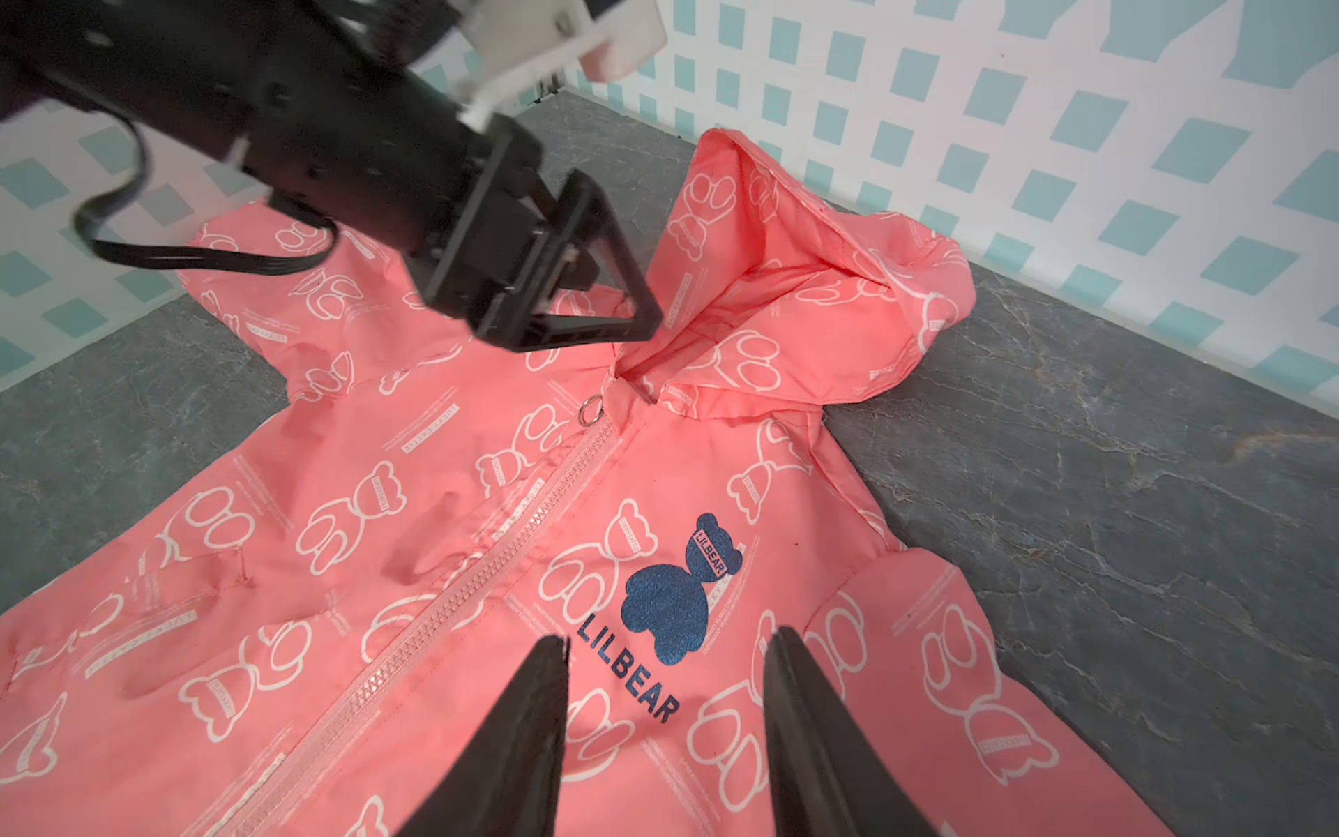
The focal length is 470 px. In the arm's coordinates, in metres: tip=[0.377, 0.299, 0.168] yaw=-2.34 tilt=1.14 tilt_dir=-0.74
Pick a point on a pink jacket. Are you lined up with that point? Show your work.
Pink jacket: pixel (258, 672)
Going straight down, the gripper lands at: (679, 745)
Offset right in the image ≈ -0.210 m
Offset up in the image ≈ 0.029 m
Image right, in the arm's axes = (cos(yaw), sin(yaw)) = (cos(-2.34), sin(-2.34)) = (-0.696, -0.718)
Image up, in the arm's axes = (-sin(yaw), cos(yaw)) = (0.718, -0.696)
Move = offset right × image right + offset up × image up = -0.210 × (-0.696, -0.718) + 0.029 × (0.718, -0.696) = (0.167, 0.131) m
New position = tip + move = (0.377, 0.299) + (0.167, 0.131) = (0.544, 0.430) m
Distance to move = √(0.167² + 0.131²) = 0.212 m
Lined up (within 0.02 m)? 0.212 ≥ 0.02, so no
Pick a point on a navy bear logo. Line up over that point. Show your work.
Navy bear logo: pixel (667, 608)
Going straight down, the gripper lands at: (679, 745)
Offset right in the image ≈ -0.005 m
Offset up in the image ≈ 0.057 m
Image right, in the arm's axes = (cos(yaw), sin(yaw)) = (cos(-2.34), sin(-2.34)) = (-0.696, -0.718)
Image up, in the arm's axes = (-sin(yaw), cos(yaw)) = (0.718, -0.696)
Move = offset right × image right + offset up × image up = -0.005 × (-0.696, -0.718) + 0.057 × (0.718, -0.696) = (0.044, -0.036) m
New position = tip + move = (0.377, 0.299) + (0.044, -0.036) = (0.421, 0.263) m
Distance to move = √(0.044² + (-0.036)²) = 0.057 m
Already lined up (within 0.02 m)? 0.057 ≥ 0.02, so no
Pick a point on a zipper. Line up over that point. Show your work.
Zipper: pixel (346, 719)
Going straight down, the gripper lands at: (679, 745)
Offset right in the image ≈ -0.158 m
Offset up in the image ≈ 0.010 m
Image right, in the arm's axes = (cos(yaw), sin(yaw)) = (cos(-2.34), sin(-2.34)) = (-0.696, -0.718)
Image up, in the arm's axes = (-sin(yaw), cos(yaw)) = (0.718, -0.696)
Move = offset right × image right + offset up × image up = -0.158 × (-0.696, -0.718) + 0.010 × (0.718, -0.696) = (0.117, 0.106) m
New position = tip + move = (0.377, 0.299) + (0.117, 0.106) = (0.494, 0.405) m
Distance to move = √(0.117² + 0.106²) = 0.158 m
Already lined up (within 0.02 m)? 0.158 ≥ 0.02, so no
